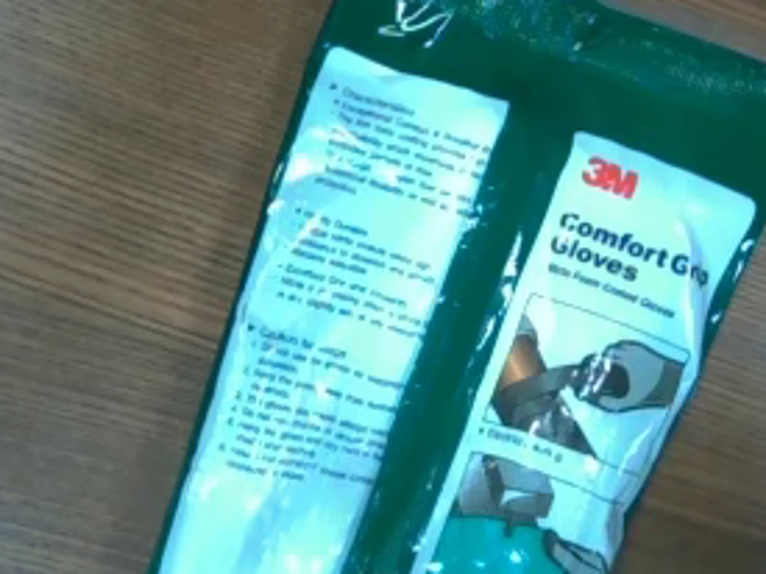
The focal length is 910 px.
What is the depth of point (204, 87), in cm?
25.2
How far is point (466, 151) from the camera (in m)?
0.245
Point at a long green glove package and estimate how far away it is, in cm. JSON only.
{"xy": [527, 171], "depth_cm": 24.7}
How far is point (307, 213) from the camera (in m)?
0.242
